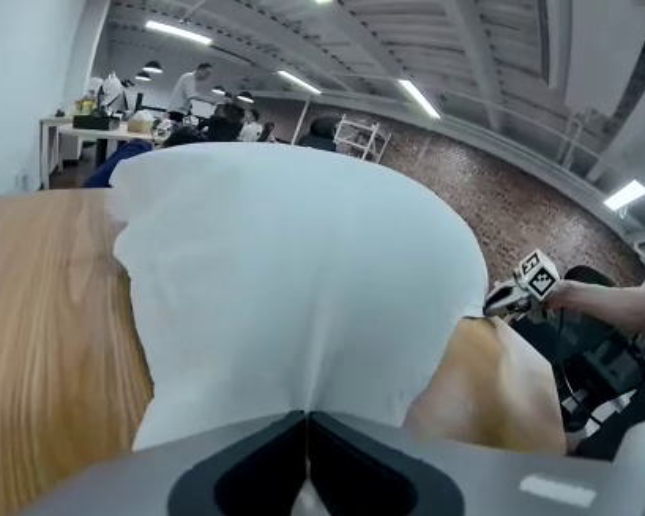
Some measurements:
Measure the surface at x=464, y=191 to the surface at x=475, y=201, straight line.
Approximately 28 cm.
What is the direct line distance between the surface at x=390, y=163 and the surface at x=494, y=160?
Approximately 212 cm.
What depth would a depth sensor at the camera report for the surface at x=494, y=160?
Approximately 395 cm.
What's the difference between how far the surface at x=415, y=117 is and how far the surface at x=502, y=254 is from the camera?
Approximately 83 cm.
